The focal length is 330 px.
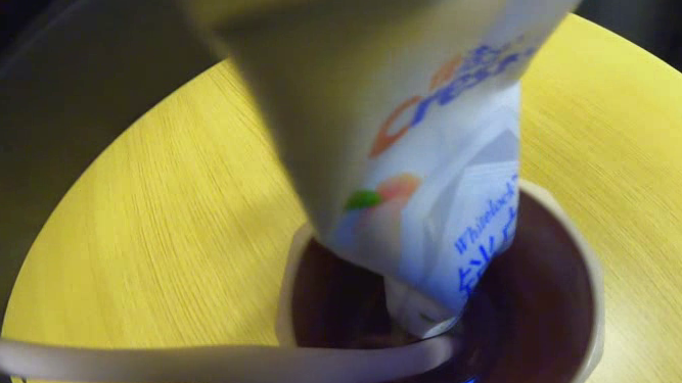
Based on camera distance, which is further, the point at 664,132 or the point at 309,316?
the point at 664,132

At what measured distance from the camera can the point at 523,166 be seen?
7.25 inches

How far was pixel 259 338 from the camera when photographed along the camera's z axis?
0.529 feet

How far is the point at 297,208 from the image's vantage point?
0.204 metres

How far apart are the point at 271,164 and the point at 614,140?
25.4 centimetres

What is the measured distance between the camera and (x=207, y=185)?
23.9 centimetres

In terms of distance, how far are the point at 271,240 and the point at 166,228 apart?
0.100m

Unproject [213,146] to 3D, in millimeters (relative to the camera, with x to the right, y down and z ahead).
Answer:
(-109, -47, 262)

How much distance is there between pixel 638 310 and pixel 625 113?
19.2 centimetres

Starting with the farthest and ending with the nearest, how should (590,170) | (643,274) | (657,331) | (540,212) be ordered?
(590,170) > (643,274) > (657,331) > (540,212)

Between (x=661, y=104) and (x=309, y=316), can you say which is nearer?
(x=309, y=316)

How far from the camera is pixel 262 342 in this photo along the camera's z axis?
0.161 meters

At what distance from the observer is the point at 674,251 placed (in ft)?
0.405

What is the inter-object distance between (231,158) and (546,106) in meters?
0.245

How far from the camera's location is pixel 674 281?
4.47 inches

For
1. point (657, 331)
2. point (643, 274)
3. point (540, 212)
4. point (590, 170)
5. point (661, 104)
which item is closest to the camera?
point (540, 212)

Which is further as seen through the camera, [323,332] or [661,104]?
[661,104]

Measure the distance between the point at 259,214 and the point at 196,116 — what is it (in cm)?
16.3

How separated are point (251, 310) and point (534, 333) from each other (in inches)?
5.85

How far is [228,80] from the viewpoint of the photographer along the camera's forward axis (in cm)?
32.1

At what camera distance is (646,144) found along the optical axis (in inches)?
6.82

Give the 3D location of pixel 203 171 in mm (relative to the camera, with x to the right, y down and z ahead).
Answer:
(-111, -23, 249)

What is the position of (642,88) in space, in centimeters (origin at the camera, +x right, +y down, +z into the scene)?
(27.6, -14.3, 20.8)
